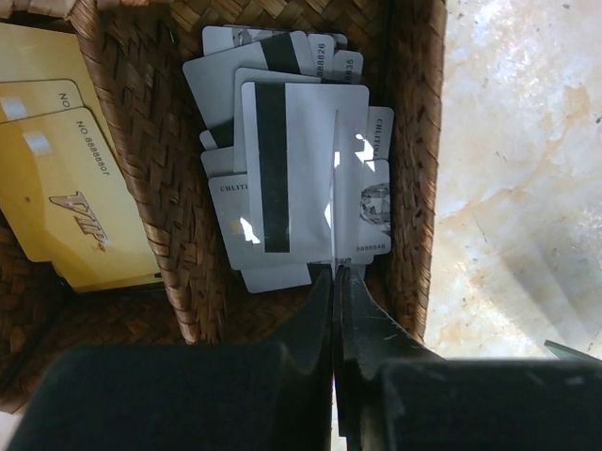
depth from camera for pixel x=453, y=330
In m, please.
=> 0.270 m
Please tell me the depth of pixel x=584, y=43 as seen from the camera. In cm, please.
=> 17.6 cm
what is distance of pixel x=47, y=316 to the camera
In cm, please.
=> 22.2 cm
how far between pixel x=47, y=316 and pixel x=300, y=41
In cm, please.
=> 18.7 cm
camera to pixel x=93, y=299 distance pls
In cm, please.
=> 23.9 cm
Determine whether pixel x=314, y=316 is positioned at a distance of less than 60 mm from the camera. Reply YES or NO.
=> NO
